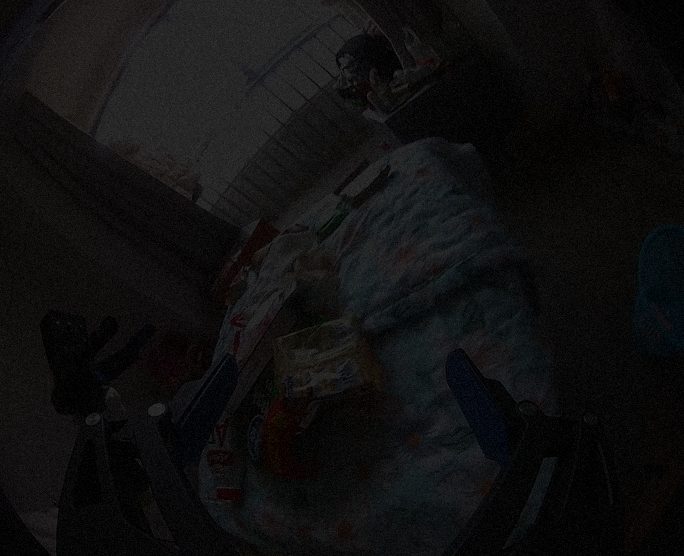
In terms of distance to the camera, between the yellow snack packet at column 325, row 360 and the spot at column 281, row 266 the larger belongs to the spot at column 281, row 266.
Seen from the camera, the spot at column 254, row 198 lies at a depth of 2397 millimetres.
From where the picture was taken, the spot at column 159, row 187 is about 1135 millimetres away.
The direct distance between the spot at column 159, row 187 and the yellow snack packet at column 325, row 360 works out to 1447 millimetres.
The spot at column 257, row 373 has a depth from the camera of 304 millimetres.
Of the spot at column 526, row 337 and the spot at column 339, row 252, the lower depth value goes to the spot at column 526, row 337.
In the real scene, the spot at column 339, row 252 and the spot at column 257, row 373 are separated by 206 millimetres, point to point.
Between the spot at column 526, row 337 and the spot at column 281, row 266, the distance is 349 millimetres.
